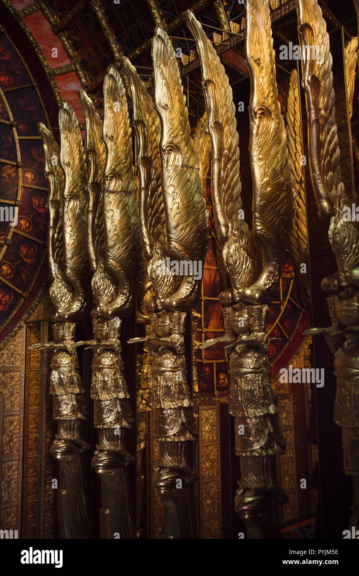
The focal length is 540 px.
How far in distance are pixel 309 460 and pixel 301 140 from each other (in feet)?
8.03

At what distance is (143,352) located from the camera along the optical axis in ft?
16.1

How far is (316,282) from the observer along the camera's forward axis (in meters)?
3.50

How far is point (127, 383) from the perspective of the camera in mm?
4641

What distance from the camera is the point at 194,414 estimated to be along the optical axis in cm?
468

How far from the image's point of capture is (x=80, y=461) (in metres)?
4.78

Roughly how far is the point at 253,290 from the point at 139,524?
2516mm

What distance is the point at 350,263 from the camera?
2.91m

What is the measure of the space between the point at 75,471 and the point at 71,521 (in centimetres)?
41

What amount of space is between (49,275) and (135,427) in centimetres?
219

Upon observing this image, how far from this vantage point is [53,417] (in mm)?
5086

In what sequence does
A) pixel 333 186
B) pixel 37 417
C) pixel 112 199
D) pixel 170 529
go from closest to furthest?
pixel 333 186 → pixel 170 529 → pixel 112 199 → pixel 37 417

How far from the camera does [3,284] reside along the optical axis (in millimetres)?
5633

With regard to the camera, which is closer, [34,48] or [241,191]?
[241,191]

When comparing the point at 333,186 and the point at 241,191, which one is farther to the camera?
the point at 241,191

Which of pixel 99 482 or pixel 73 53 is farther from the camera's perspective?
pixel 73 53

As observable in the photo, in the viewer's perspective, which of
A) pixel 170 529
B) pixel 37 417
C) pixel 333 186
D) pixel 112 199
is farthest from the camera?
pixel 37 417

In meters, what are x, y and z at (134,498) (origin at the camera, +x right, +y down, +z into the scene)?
(-0.38, 1.79, 4.55)

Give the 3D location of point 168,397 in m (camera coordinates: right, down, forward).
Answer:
(-0.07, 0.77, 3.80)

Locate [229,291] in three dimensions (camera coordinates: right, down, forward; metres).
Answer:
(0.33, 0.02, 3.53)

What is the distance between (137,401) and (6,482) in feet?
5.83

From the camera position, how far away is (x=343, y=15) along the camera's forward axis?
3676 millimetres

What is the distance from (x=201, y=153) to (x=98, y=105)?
2.35 metres
